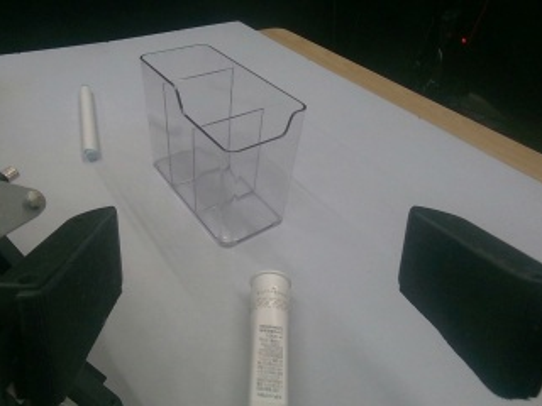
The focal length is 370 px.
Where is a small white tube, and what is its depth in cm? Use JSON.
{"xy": [270, 283], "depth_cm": 22.4}
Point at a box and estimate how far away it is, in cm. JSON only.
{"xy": [236, 166], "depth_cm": 22.5}
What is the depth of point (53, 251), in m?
0.069
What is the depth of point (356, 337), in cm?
22.6
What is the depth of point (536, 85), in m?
1.553
